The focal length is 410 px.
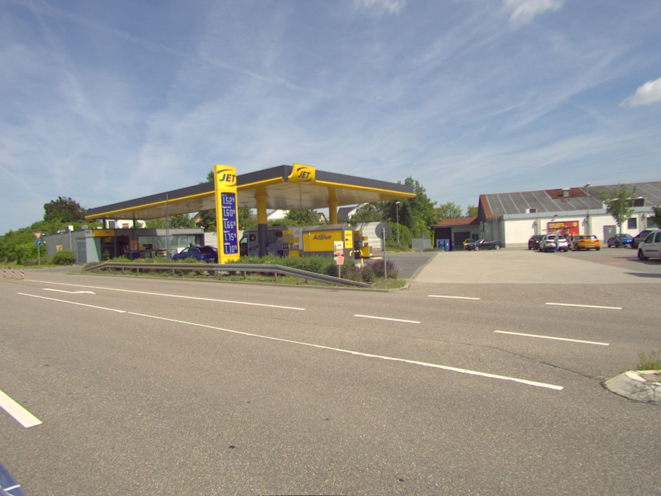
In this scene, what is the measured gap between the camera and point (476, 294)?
1216 centimetres

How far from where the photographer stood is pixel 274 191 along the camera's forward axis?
89.8 feet

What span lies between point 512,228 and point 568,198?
17.1m

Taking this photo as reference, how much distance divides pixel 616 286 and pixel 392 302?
7.58 meters

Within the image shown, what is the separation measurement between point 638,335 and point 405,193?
28.7 m

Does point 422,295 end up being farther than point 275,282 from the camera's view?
No

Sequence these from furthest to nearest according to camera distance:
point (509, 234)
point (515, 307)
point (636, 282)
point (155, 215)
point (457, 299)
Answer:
point (509, 234)
point (155, 215)
point (636, 282)
point (457, 299)
point (515, 307)

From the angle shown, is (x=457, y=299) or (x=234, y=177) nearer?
(x=457, y=299)

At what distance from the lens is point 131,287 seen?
1775 centimetres

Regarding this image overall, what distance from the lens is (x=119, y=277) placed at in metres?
24.9

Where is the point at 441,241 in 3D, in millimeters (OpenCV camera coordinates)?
(21263, -1254, 81402)

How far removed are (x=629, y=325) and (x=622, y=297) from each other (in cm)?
408

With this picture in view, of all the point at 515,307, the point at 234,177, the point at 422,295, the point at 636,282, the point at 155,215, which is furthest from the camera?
the point at 155,215

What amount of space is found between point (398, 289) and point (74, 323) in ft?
30.2

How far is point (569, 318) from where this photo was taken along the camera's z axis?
8138mm

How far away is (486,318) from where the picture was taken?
8330mm

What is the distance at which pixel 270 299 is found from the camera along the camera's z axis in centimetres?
1240

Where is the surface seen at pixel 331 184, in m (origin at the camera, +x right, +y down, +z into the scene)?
(0.02, -3.99, 26.69)

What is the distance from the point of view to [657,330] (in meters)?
6.97

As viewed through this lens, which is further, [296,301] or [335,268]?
[335,268]

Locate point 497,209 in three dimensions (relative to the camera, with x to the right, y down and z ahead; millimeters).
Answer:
(23657, -5378, 60196)

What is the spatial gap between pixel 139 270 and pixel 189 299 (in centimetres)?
1470

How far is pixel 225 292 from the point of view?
49.2ft
